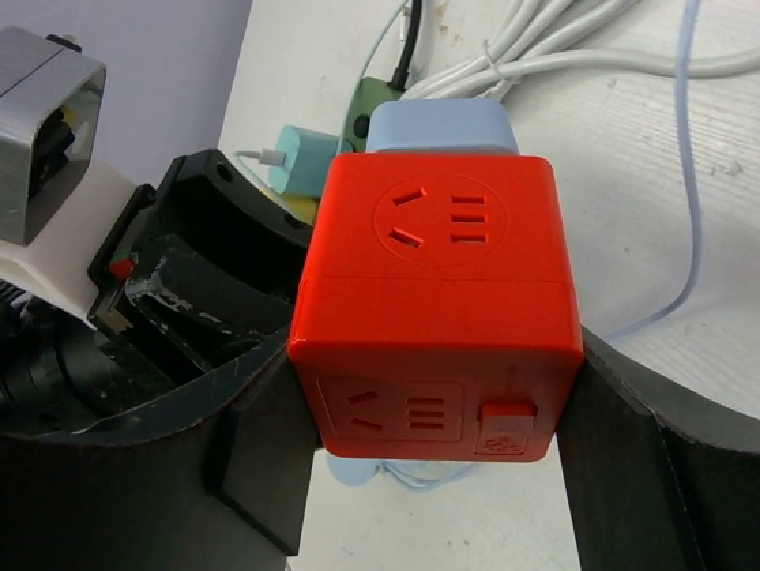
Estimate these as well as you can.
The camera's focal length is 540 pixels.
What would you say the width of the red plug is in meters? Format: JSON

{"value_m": 0.057}

